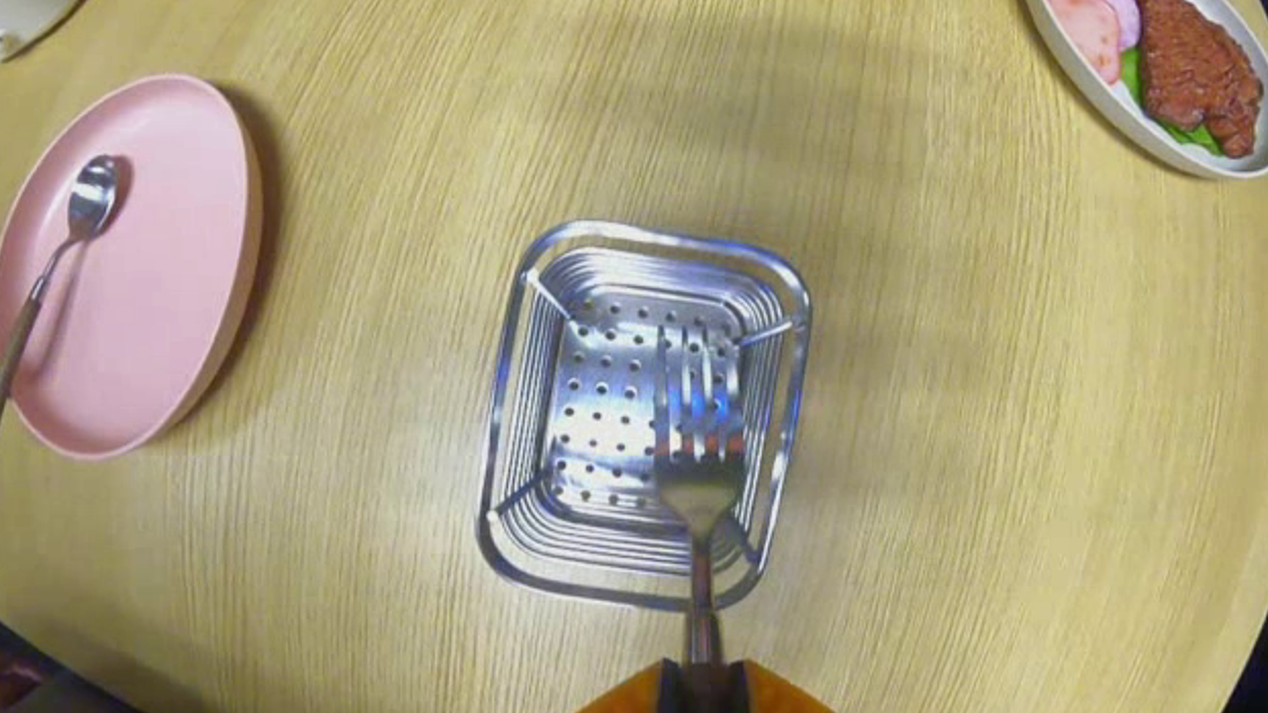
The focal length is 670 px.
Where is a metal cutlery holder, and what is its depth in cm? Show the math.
Position in the image: (531, 454)
Edges: (493, 393), (793, 442)
Apparent size = sqrt((793 - 493)^2 + (442 - 393)^2) = 304 px
Physical size ≈ 12.3 cm
Distance = focal length * physical size / apparent size = 670 * 12.3 / 304 = 27.1 cm
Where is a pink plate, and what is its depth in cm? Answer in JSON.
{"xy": [172, 252], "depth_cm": 24.2}
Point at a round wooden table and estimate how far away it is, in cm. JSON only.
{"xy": [1019, 454], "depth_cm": 27.7}
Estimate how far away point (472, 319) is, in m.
0.26
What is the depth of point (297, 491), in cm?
26.1
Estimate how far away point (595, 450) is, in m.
0.26
